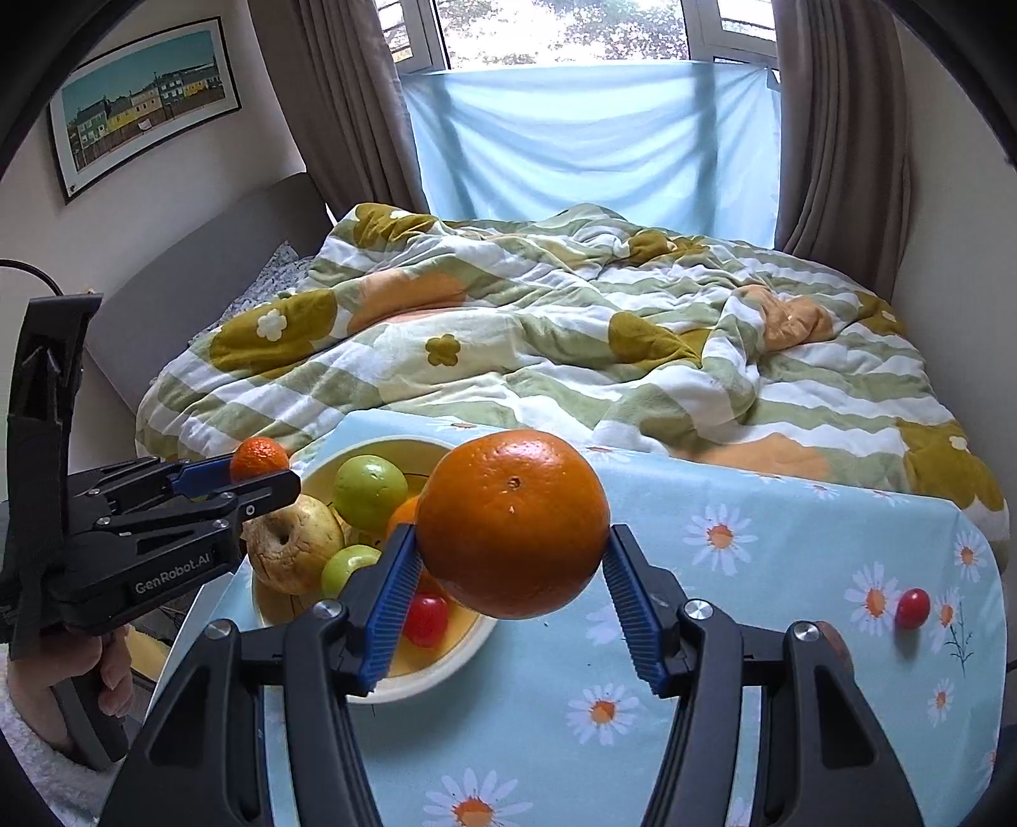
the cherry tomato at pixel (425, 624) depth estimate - 20.6 centimeters
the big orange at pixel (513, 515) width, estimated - 5.3 centimeters
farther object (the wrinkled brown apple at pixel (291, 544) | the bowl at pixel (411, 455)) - The bowl
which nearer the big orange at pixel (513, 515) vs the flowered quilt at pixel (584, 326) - The big orange
